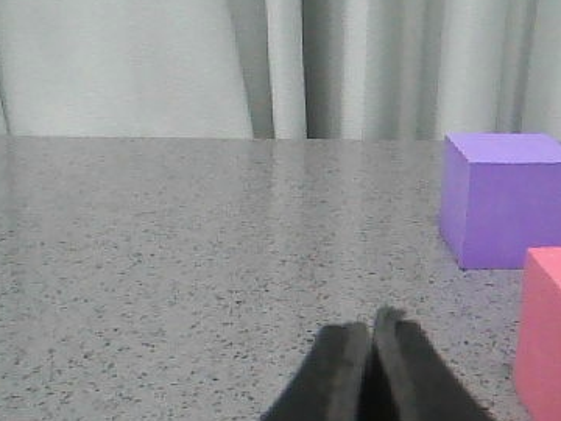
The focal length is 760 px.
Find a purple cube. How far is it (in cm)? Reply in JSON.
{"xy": [510, 183], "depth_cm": 39.2}
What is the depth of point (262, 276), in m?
0.389
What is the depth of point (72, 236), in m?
0.432
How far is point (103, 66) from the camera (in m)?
0.622
